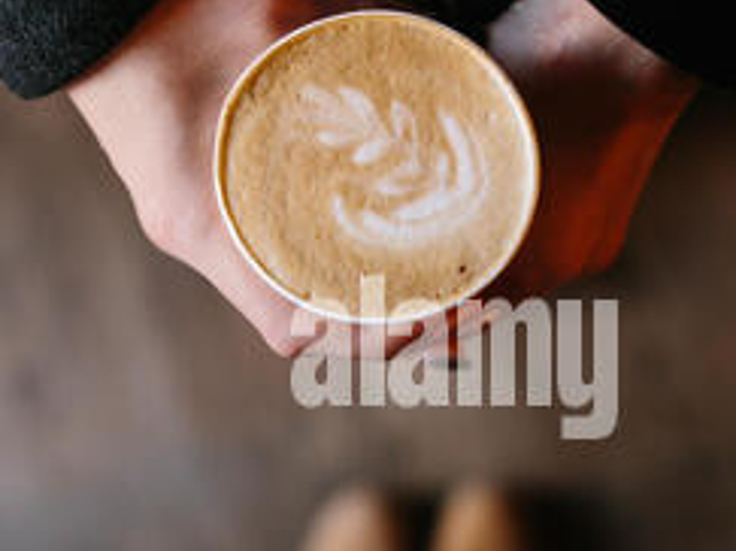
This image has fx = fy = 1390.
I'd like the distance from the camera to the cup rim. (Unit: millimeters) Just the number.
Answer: 429
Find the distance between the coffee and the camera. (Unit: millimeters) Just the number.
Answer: 427
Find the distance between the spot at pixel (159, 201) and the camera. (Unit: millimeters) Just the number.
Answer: 452
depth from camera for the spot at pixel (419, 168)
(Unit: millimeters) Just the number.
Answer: 428
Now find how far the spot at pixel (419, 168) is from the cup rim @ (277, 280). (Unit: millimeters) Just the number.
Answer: 56
